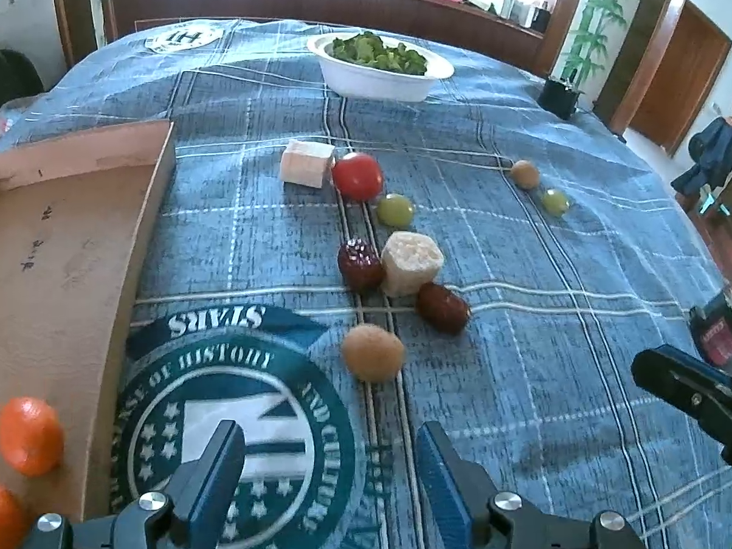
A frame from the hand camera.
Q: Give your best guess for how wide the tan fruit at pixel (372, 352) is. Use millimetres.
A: Around 28 millimetres.
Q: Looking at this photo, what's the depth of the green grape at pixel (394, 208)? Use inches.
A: Around 9 inches.
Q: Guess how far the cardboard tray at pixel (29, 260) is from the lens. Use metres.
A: Around 0.18 metres.
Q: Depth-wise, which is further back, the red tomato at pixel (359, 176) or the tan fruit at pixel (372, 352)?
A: The red tomato.
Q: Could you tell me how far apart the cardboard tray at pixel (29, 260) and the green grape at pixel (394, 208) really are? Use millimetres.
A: Around 238 millimetres.
